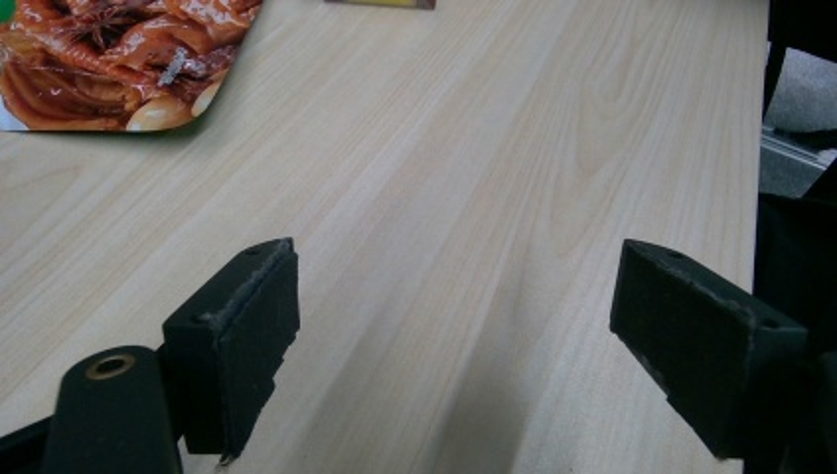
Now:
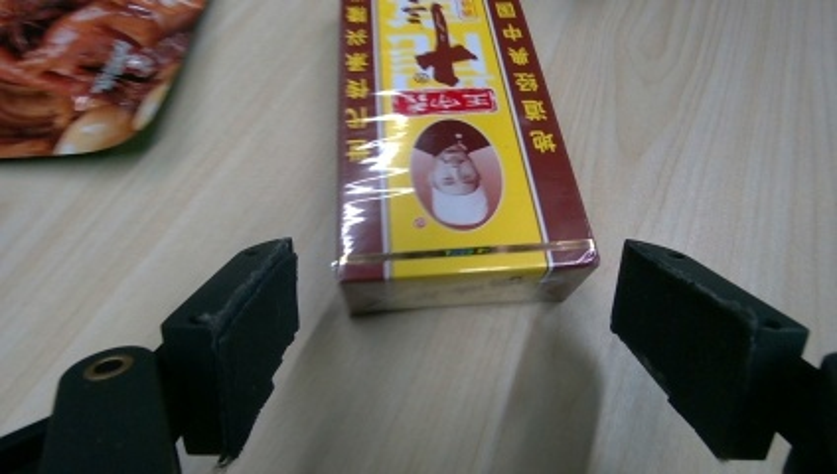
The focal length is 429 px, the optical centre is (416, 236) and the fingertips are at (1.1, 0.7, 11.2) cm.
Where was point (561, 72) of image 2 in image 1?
[537, 104]
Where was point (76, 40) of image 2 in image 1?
[145, 43]
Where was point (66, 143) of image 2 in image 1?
[134, 122]
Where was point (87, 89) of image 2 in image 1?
[153, 82]
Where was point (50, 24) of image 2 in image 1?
[126, 30]
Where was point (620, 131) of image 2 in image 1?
[580, 154]
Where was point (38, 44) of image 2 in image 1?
[116, 44]
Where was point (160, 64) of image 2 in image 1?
[212, 68]
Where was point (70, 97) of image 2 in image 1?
[138, 87]
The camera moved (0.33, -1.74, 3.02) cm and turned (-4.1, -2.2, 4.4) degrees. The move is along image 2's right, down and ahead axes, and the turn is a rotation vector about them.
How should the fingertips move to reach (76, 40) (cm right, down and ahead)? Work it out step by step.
Same point in image 1: (145, 43)
Lens distortion: small
Without the rotation = (145, 43) rotated by (4.1, 2.2, -4.4) degrees = (144, 31)
Parallax in x = 144 − 76 = 68 px
Pixels from centre = 144 − 416 = -272 px
Depth = (focal length × move right − pixels from centre × move ahead) ÷ parallax = (429 × 0.33 − (-272) × 3.02) ÷ 68 = (141.57 − (-821.44)) ÷ 68 = 963.01 ÷ 68 = 14.2 cm
Right of the camera ≈ -11.4 cm
Down from the camera ≈ -6.6 cm
From the fingertips = (right, down, depth) − fingertips = (-11.4, -6.6, 14.2) − (1.1, 0.7, 11.2) = (-12.5, -7.3, 3.0) cm
Is that point where the fingertips would close? no
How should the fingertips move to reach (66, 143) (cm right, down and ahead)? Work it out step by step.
Same point in image 1: (134, 122)
Lens distortion: small
Without the rotation = (134, 122) rotated by (4.1, 2.2, -4.4) degrees = (143, 113)
Parallax in x = 143 − 66 = 77 px
Pixels from centre = 143 − 416 = -273 px
Depth = (focal length × move right − pixels from centre × move ahead) ÷ parallax = (429 × 0.33 − (-273) × 3.02) ÷ 77 = (141.57 − (-824.46)) ÷ 77 = 966.03 ÷ 77 = 12.5 cm
Right of the camera = (x − centre x) × depth ÷ focal length = (66 − 416) × 12.5 ÷ 429 = -10.2 cm
Down from the camera = (y − centre y) × depth ÷ focal length = (143 − 236) × 12.5 ÷ 429 = -2.7 cm
From the fingertips = (right, down, depth) − fingertips = (-10.2, -2.7, 12.5) − (1.1, 0.7, 11.2) = (-11.3, -3.4, 1.3) cm
Is that point where the fingertips would close? no
